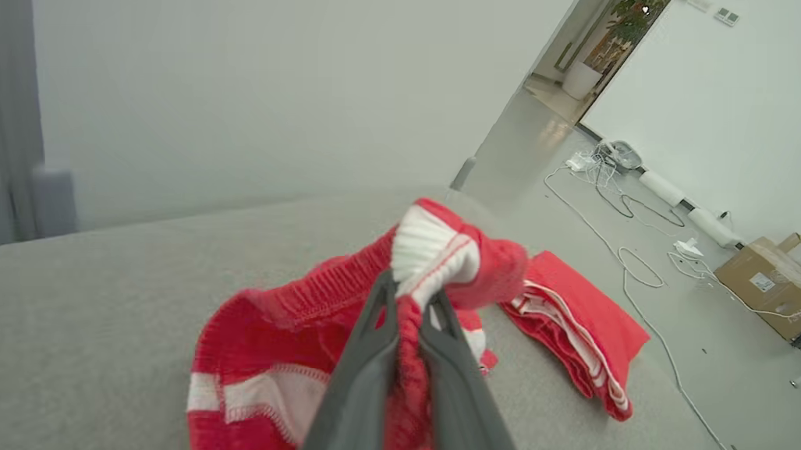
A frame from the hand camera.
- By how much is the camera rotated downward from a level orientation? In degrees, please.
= 29
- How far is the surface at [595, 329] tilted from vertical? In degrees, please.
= 70
